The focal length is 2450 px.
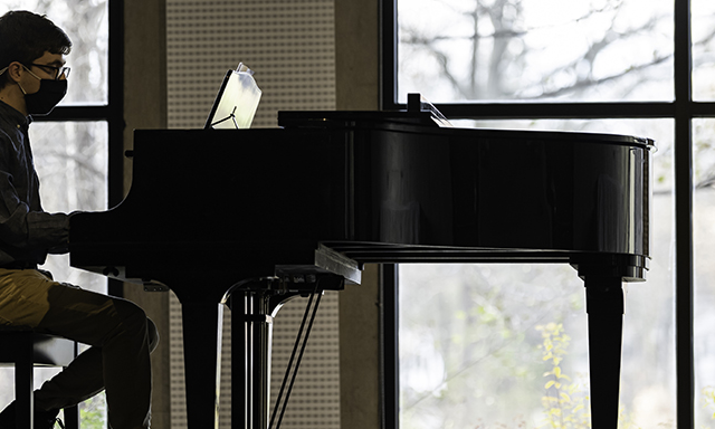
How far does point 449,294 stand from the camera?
923cm

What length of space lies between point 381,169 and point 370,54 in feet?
11.0

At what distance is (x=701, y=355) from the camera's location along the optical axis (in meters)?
9.07

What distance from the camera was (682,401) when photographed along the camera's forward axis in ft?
29.5

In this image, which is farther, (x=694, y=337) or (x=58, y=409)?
(x=694, y=337)

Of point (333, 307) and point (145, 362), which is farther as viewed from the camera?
point (333, 307)

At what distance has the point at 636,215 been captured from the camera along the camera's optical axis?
22.2 feet

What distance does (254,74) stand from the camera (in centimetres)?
911

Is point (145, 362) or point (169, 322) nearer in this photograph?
point (145, 362)

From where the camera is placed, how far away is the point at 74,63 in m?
9.49

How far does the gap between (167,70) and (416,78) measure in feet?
3.14

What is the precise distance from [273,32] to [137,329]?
9.66 ft

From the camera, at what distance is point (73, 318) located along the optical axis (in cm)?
637

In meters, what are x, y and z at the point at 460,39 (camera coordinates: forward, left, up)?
(9.40, -0.40, 0.67)

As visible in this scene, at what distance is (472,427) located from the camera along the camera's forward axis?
9.09 m

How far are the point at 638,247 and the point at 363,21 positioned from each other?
8.89 feet

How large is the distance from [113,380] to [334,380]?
2.69m

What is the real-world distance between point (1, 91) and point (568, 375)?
10.0 feet

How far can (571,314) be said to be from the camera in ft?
30.0

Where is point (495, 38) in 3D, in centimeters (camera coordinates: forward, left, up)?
(937, -53, 67)

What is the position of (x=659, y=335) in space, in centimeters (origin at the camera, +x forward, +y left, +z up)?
(910, -112, -45)
